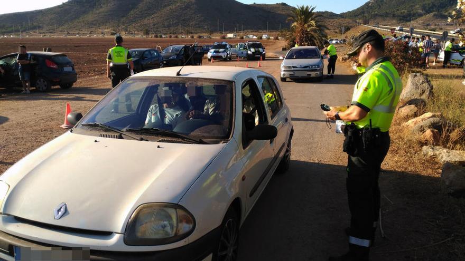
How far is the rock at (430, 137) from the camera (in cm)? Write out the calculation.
Endpoints: (421, 136), (440, 136)
True size ≈ 33.1 cm
Apparent size = 440 − 421 = 19 px
Focal length ≈ 350 px
Distance from the camera = focal length × true size ÷ apparent size = 350 × 33.1 ÷ 19 = 609.7 cm
